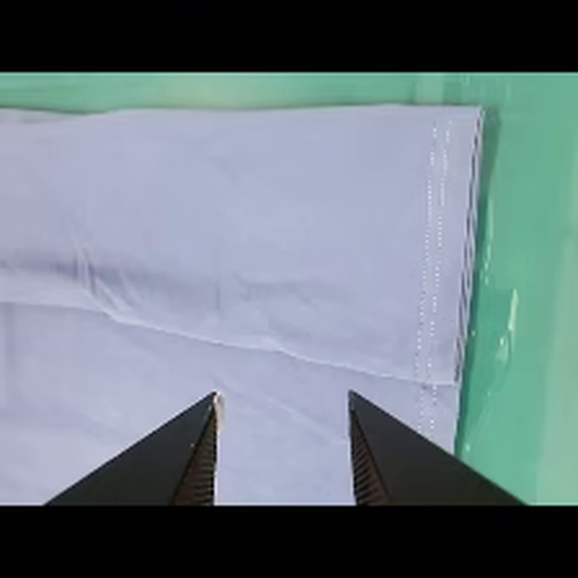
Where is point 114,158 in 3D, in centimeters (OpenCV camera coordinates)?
(-8.3, -9.9, 36.1)

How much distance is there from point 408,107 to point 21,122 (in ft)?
0.782

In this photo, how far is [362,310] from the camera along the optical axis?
33.1 centimetres

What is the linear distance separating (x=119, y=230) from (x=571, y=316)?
0.850 feet

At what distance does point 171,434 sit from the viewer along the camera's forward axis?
135 mm

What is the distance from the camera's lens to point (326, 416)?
0.350 m

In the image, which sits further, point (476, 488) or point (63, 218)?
point (63, 218)

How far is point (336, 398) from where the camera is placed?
0.346m

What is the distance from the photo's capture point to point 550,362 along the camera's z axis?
12.25 inches

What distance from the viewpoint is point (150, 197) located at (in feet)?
1.174

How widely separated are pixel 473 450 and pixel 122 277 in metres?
0.231

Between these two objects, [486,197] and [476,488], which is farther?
[486,197]

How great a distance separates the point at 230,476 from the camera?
375 mm

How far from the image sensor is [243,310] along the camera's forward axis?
13.86 inches

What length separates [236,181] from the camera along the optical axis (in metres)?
0.341

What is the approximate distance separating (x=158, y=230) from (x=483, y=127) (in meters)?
0.189

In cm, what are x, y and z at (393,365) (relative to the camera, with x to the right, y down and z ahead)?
(8.0, 2.5, 33.1)

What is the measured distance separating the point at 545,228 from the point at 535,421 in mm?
103

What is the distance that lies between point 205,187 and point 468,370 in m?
0.181

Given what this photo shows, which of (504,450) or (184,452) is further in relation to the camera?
(504,450)

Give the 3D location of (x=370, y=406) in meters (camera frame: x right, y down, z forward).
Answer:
(0.032, 0.023, 0.157)
